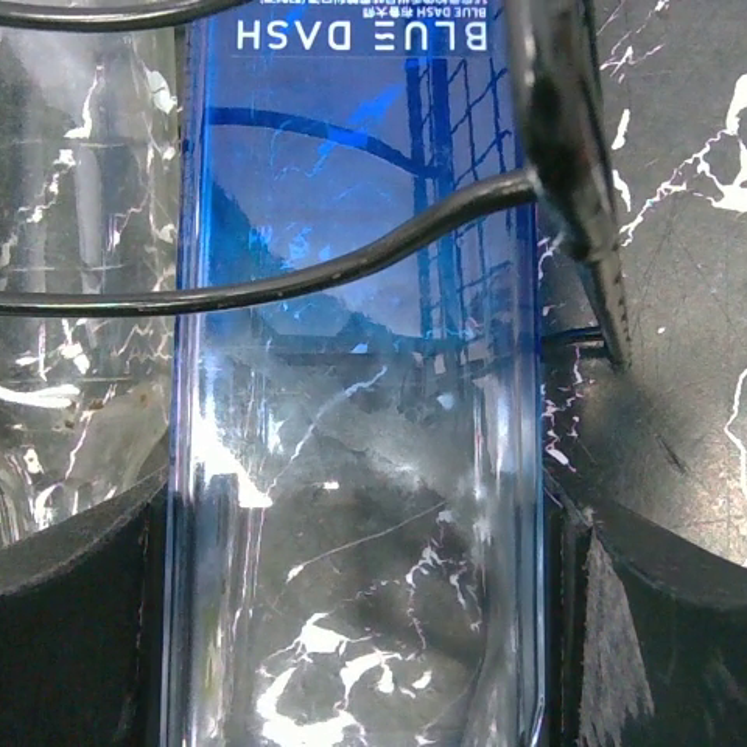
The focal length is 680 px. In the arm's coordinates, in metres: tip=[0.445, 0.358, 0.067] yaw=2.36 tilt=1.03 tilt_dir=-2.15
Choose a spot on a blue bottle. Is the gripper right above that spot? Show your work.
Blue bottle: pixel (357, 509)
Going straight down, the gripper lands at: (370, 460)
Gap right in the image ≈ 0.013 m
Gap up in the image ≈ -0.008 m
Image right, in the arm's axes = (cos(yaw), sin(yaw)) = (cos(2.36), sin(2.36)) = (-0.710, 0.704)
Image up, in the arm's axes = (-sin(yaw), cos(yaw)) = (-0.704, -0.710)
Move = gap right × image right + gap up × image up = 0.013 × (-0.710, 0.704) + (-0.008) × (-0.704, -0.710) = (-0.004, 0.015) m
New position = tip + move = (0.445, 0.358) + (-0.004, 0.015) = (0.441, 0.373) m
Distance to move = √((-0.004)² + 0.015²) = 0.016 m
Lined up (within 0.02 m)? 0.016 < 0.02, so yes
